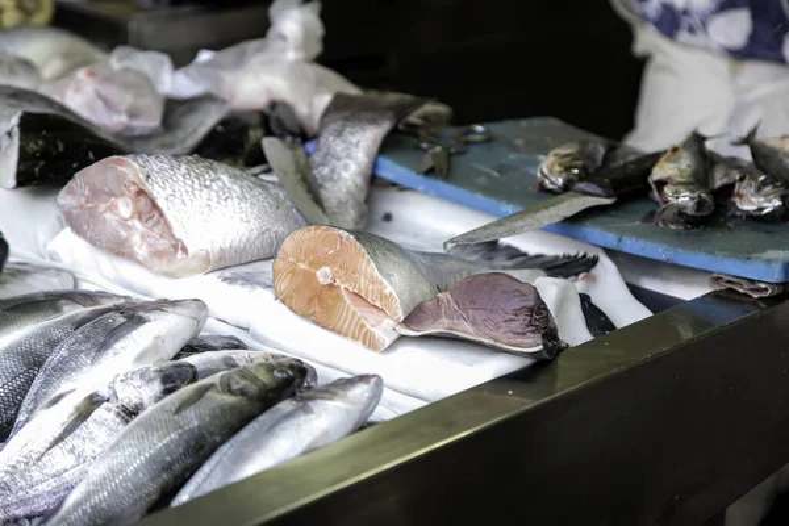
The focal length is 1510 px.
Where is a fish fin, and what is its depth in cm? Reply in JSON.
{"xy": [525, 259], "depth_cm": 161.8}
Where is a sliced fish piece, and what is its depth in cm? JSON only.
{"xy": [379, 279], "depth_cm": 141.1}
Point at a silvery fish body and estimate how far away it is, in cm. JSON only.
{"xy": [176, 213], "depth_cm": 156.0}
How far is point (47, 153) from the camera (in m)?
1.719
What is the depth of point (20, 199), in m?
1.770
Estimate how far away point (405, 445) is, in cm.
121.4
